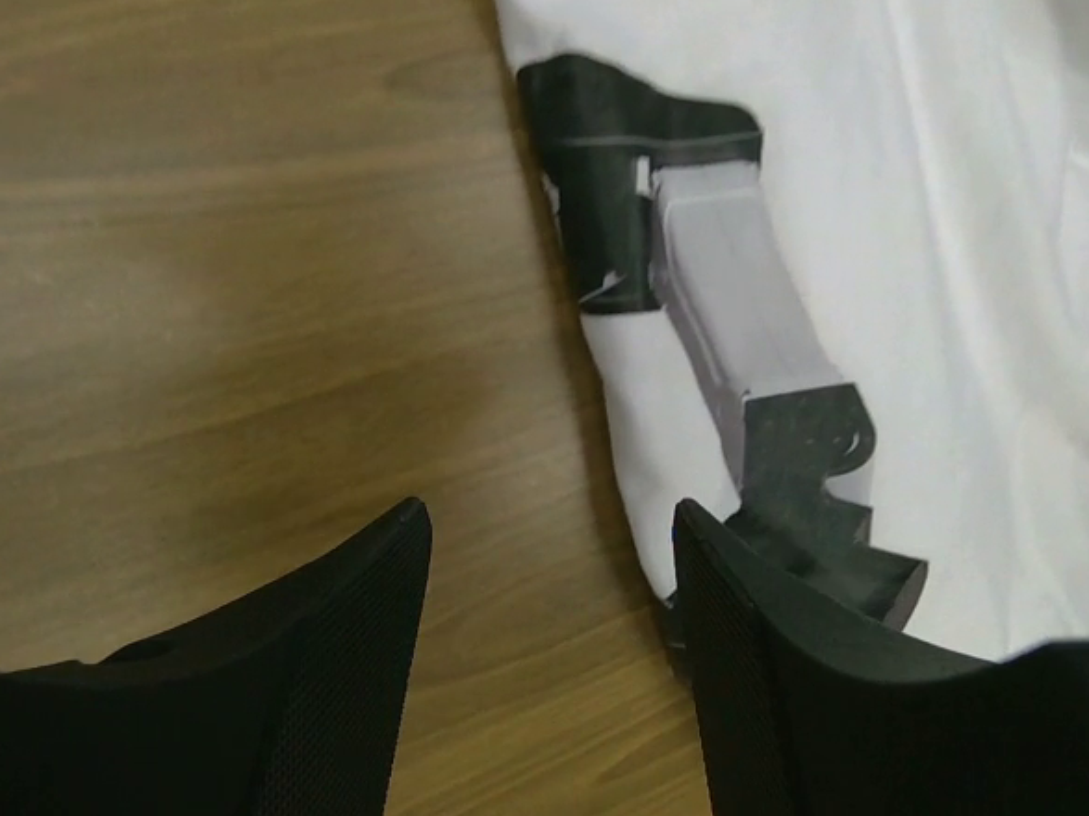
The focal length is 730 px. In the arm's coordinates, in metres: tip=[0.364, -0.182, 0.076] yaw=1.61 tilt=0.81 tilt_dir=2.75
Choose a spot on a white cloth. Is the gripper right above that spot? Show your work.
White cloth: pixel (963, 123)
Spot straight below the gripper: (475, 465)
Offset right in the image ≈ 0.152 m
Offset up in the image ≈ 0.099 m
Image right, in the arm's axes = (cos(yaw), sin(yaw)) = (cos(1.61), sin(1.61)) = (-0.039, 0.999)
Image up, in the arm's axes = (-sin(yaw), cos(yaw)) = (-0.999, -0.039)
Move = offset right × image right + offset up × image up = 0.152 × (-0.039, 0.999) + 0.099 × (-0.999, -0.039) = (-0.105, 0.148) m
Goal = tip + move = (0.364, -0.182) + (-0.105, 0.148) = (0.259, -0.034) m
Length of the move = √((-0.105)² + 0.148²) = 0.181 m
Lined up (within 0.02 m)? 0.181 ≥ 0.02, so no
